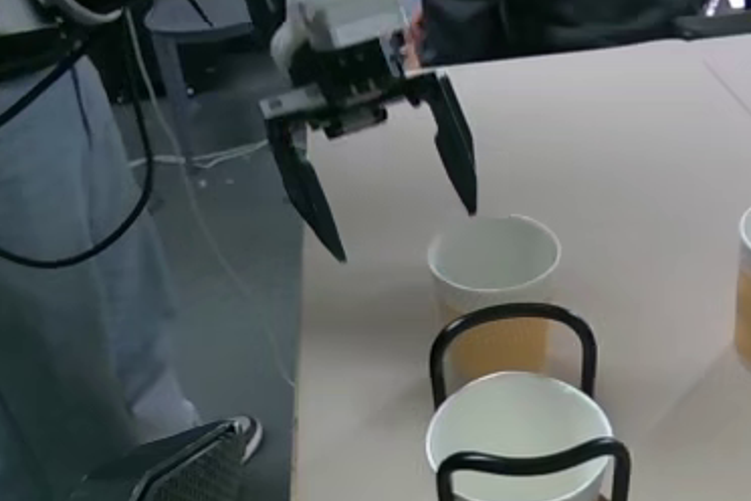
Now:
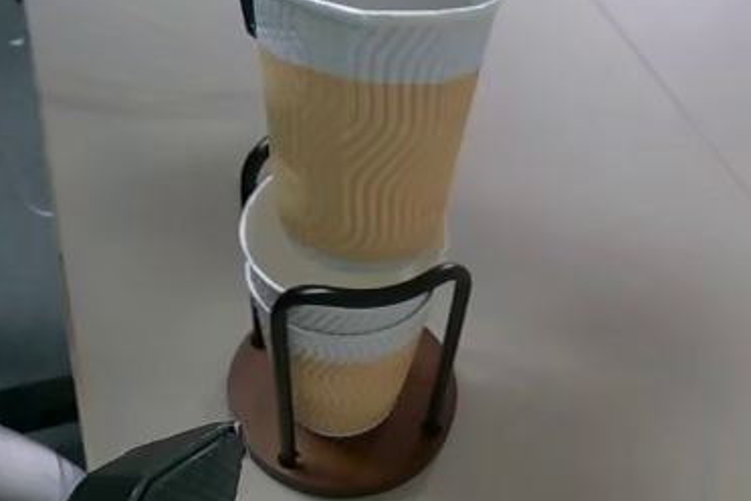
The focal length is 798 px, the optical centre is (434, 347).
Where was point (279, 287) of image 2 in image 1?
[445, 454]
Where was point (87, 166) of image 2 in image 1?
[329, 346]
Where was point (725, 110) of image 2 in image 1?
out of view
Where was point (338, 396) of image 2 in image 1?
out of view
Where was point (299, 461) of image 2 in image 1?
out of view
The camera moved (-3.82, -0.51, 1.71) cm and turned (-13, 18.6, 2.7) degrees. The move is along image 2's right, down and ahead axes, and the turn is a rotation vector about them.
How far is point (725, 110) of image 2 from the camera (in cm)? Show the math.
In image 1: out of view, so can't triangulate
Estimated depth ≈ 55.6 cm
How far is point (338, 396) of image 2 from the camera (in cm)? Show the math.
In image 1: out of view, so can't triangulate
Estimated depth ≈ 32.2 cm
